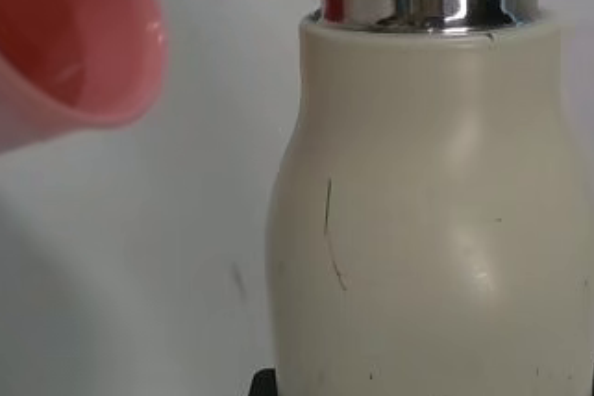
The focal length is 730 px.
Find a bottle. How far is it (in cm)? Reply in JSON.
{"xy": [432, 258], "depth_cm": 12.0}
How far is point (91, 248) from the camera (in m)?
0.25
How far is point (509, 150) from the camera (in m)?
0.12
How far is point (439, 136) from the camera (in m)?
0.12
